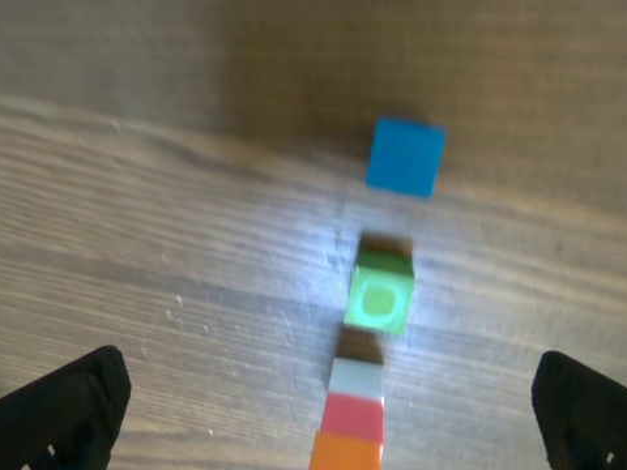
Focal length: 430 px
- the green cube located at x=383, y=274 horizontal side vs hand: Right.
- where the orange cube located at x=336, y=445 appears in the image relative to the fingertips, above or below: Below.
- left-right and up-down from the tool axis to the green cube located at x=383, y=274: Right: 21 millimeters and down: 22 millimeters.
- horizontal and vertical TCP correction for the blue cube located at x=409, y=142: Right: 29 millimeters and up: 30 millimeters.
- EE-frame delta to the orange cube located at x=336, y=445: Right: 3 millimeters, down: 71 millimeters and forward: 32 millimeters.
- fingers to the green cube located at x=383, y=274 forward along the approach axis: 75 millimeters.
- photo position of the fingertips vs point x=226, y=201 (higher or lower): Lower.
